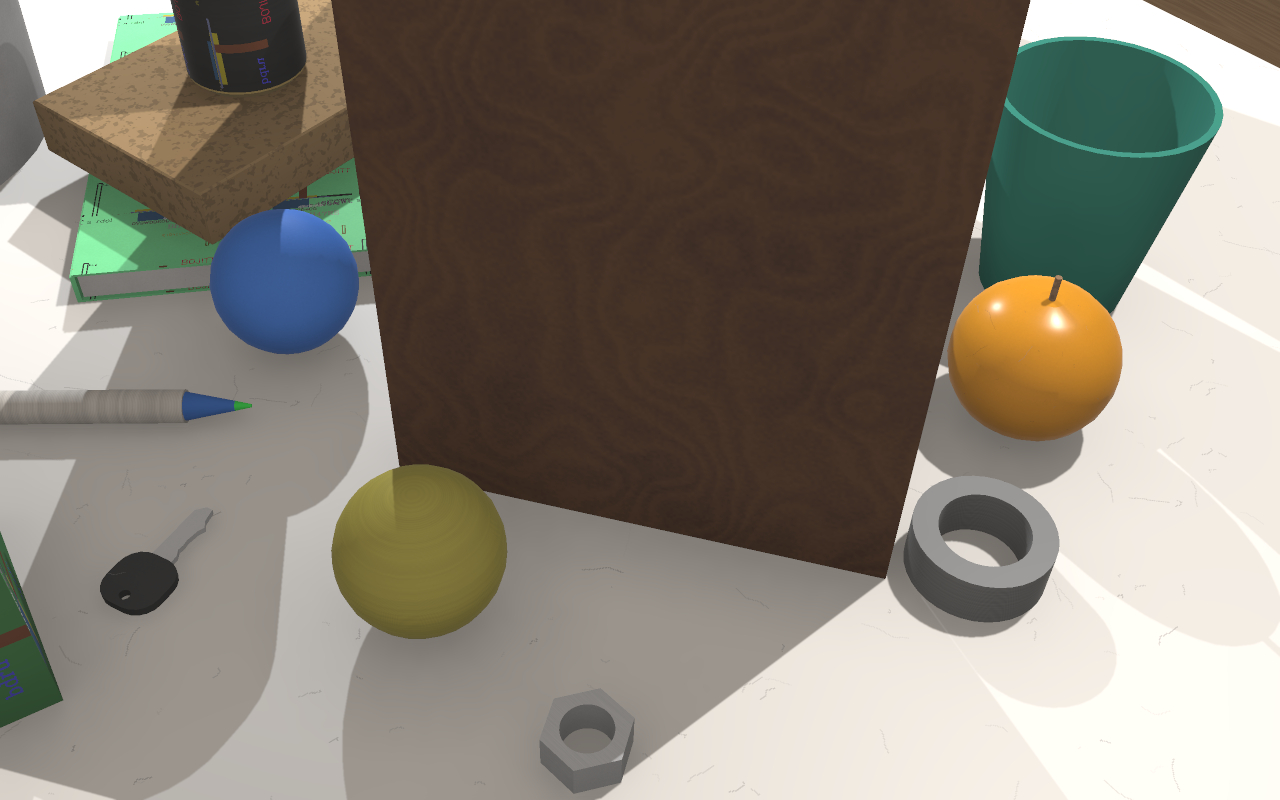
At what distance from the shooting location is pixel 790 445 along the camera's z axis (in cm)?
43.4

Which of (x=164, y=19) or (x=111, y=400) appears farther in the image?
(x=164, y=19)

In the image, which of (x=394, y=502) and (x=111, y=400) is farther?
(x=111, y=400)

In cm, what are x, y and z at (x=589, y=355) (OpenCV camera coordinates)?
(-1.6, -1.4, 42.9)

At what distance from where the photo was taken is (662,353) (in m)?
0.421

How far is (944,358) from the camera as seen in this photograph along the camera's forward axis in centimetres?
54.8

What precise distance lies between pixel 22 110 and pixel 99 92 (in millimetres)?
49

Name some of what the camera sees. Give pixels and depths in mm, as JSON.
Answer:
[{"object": "ball", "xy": [284, 281], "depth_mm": 500}, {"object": "nut", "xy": [583, 716], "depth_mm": 416}]

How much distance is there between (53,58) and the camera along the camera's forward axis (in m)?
0.693

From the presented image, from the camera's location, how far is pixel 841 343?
39.9cm

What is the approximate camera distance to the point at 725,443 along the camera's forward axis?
441 millimetres

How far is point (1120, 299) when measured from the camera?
578 mm

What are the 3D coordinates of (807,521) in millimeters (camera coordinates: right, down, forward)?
(57, 41, 457)

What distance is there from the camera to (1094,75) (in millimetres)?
557

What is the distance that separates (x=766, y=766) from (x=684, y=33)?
0.220 metres

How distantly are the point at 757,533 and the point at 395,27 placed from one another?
0.210 metres

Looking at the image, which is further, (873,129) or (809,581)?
(809,581)

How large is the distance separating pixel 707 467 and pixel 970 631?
10.4 cm
